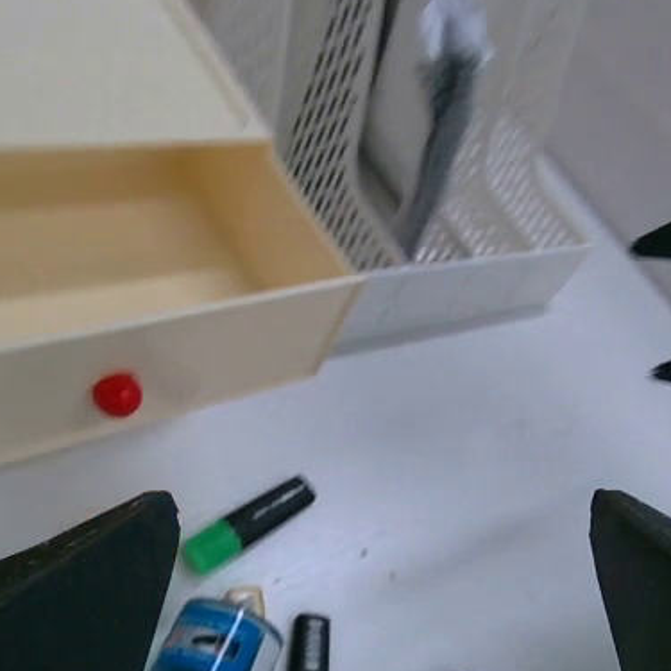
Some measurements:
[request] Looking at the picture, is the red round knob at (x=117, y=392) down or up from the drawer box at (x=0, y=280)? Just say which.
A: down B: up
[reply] A
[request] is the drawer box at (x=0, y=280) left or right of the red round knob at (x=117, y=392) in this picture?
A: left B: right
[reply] A
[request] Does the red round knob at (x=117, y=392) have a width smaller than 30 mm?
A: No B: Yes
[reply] B
